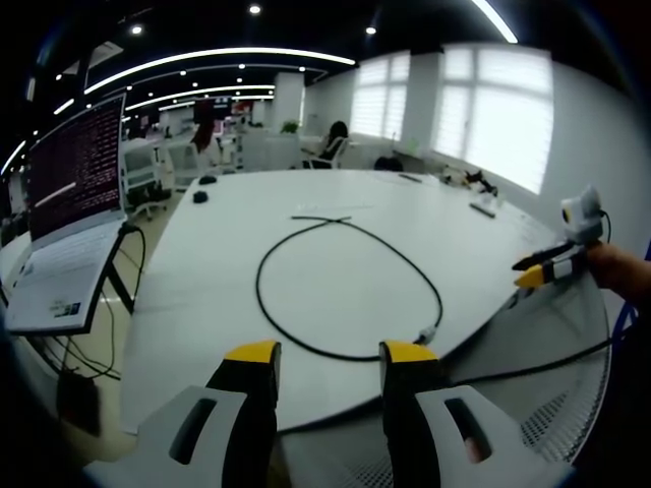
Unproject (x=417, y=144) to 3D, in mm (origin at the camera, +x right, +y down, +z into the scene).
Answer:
(1199, -1377, 2517)

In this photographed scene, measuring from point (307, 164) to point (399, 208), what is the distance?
6.593 feet

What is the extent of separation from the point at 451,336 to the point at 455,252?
0.327 meters

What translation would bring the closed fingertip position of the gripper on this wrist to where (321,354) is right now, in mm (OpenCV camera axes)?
(-14, 95, 162)

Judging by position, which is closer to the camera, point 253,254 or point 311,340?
point 311,340

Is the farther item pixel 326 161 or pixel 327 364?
pixel 326 161

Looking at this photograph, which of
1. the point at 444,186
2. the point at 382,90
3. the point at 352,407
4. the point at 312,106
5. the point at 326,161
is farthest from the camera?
the point at 312,106

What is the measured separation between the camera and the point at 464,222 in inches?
30.81

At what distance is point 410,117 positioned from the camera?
248.5 cm

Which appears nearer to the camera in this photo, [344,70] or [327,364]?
[327,364]

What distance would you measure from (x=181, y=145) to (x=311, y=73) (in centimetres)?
408.1

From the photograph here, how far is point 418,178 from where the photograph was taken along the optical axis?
1397 mm

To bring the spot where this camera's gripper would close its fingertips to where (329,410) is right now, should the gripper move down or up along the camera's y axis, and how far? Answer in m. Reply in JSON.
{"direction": "down", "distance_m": 0.141}

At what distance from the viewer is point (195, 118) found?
2241mm

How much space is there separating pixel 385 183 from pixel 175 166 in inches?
85.98

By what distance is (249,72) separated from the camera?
3.750 metres

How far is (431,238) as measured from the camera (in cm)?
61.8

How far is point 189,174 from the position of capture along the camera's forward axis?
1805mm

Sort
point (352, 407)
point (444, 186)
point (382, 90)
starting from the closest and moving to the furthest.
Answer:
point (352, 407), point (444, 186), point (382, 90)

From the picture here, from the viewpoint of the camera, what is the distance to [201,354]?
24.3 centimetres

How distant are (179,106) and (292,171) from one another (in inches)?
247.45

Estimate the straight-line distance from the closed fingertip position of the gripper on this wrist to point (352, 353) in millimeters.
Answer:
196

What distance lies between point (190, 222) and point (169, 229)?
75 millimetres

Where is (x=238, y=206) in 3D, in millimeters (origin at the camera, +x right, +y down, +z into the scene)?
(-310, -135, 682)

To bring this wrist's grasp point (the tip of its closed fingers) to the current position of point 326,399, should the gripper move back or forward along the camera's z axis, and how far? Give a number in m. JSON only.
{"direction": "forward", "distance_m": 0.104}

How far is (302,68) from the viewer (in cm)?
361.0

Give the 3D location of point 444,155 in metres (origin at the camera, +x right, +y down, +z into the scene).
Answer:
(1.413, -1.124, 2.209)
